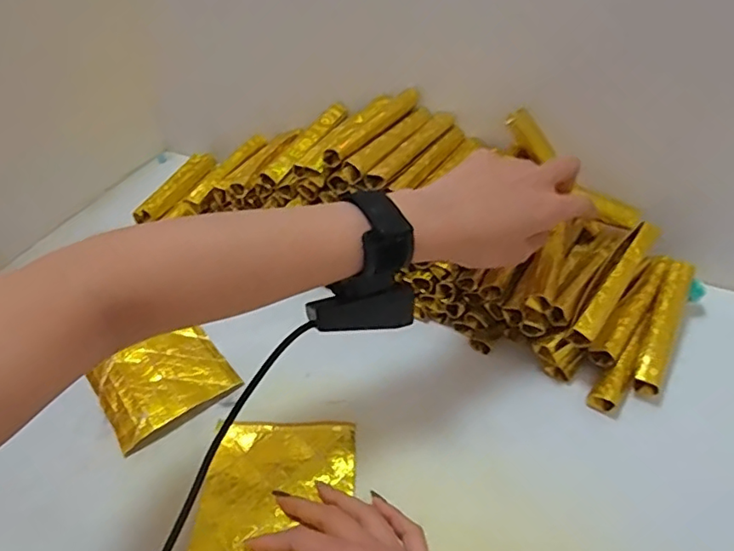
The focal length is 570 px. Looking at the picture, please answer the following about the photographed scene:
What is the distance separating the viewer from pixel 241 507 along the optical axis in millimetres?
410

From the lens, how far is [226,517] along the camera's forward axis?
1.327ft

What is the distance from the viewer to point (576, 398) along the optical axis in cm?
46.7

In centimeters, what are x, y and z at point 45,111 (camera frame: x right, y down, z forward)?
(-26.1, -13.3, 44.1)

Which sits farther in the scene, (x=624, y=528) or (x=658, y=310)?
(x=658, y=310)

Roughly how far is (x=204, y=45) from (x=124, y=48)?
81mm

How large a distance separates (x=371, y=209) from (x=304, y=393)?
202mm

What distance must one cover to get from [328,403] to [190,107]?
0.32 m

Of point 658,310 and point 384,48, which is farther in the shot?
point 384,48

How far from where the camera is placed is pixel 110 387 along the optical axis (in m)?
0.48

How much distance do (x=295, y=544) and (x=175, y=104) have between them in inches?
15.95

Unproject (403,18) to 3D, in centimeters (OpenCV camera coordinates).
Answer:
(3.8, -27.5, 61.7)

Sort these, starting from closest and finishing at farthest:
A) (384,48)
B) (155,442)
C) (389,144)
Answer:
(155,442), (389,144), (384,48)

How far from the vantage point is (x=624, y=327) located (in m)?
0.48

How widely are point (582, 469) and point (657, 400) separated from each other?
0.279ft

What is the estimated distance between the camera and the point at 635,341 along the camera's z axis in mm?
477

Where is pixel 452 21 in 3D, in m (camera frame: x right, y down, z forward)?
(0.092, -0.279, 0.637)

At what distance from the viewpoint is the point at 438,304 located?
0.52 meters

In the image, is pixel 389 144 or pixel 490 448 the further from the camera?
pixel 389 144

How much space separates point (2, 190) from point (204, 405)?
25.7cm

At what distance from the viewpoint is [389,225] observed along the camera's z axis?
0.34 meters

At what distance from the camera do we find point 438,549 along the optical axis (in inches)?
15.19

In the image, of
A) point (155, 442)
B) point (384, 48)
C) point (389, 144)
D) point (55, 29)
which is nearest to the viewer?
point (55, 29)
